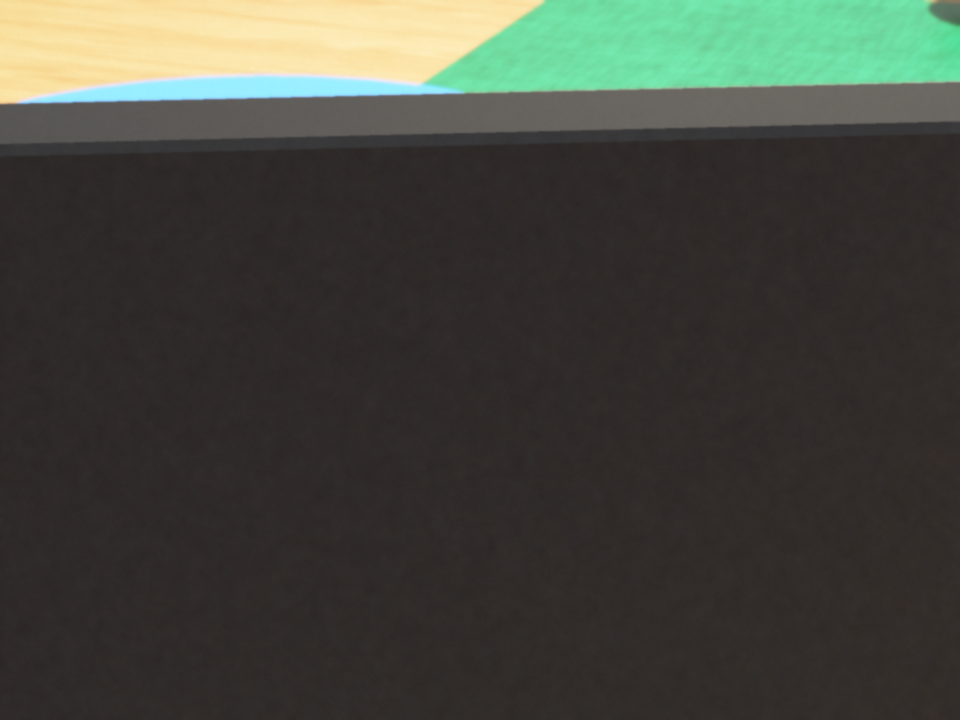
**Question:** Along the camera's depth axis, how much farther is pixel 711,0 than pixel 306,382, in cm? Digits only.
**Answer:** 78.6

**Question:** How far does pixel 429,322 lie from the point of view of this shot, in cm? Digits only.
**Answer:** 36.1

**Question:** Which object lies further away from the lens, pixel 825,615 or pixel 670,119?
**Answer:** pixel 825,615

**Question:** How far off is pixel 155,640 from whoever took this picture, in cm? Digits only.
**Answer:** 42.1

**Question:** Measure the straight-line distance from pixel 670,119 to pixel 825,615. Use cm. Digits only.
**Answer:** 11.6

**Question:** What depth does the camera see pixel 229,615 at, in cm? Digits only.
**Answer:** 41.6

**Question:** Measure the straight-line distance from pixel 306,382 to pixel 711,0. Use cm. Digits only.
**Answer:** 80.7

**Question:** Now find how far pixel 229,615 is from pixel 429,322. Use cm. Digits only.
**Answer:** 7.5

